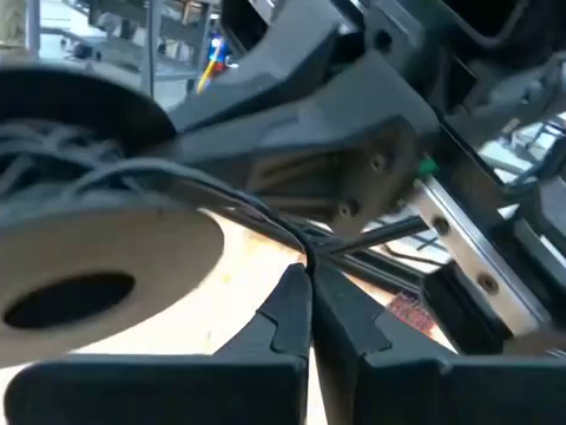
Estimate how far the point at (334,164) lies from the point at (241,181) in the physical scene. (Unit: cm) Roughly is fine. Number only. 3
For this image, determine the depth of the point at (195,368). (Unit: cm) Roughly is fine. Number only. 3
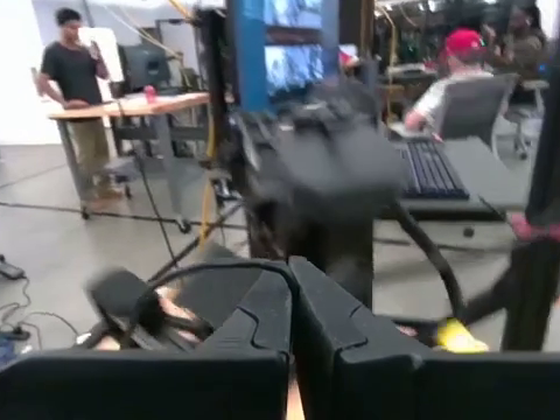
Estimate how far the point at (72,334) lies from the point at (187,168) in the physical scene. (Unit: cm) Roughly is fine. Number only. 168
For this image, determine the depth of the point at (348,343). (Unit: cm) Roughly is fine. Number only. 6
